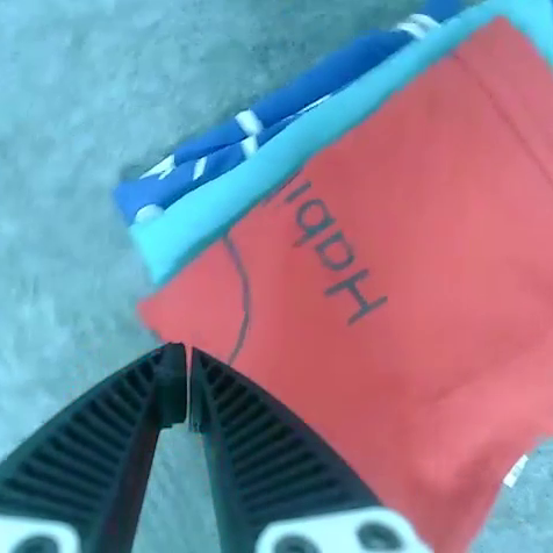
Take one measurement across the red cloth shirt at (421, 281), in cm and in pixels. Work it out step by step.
True size: about 13.2 cm
Edges: (315, 156), (551, 434)
Size in the image = sqrt((551 - 315)^2 + (434 - 156)^2) = 365 px
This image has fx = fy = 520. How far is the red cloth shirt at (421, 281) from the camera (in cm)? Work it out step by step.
Depth = focal length * true size / size in the image = 520 * 13.2 / 365 = 18.8 cm
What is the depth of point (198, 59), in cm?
22.1
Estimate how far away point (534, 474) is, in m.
0.251
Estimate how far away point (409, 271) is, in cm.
18.3
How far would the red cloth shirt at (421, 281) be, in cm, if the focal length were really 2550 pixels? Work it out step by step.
Depth = focal length * true size / size in the image = 2550 * 13.2 / 365 = 92.2 cm
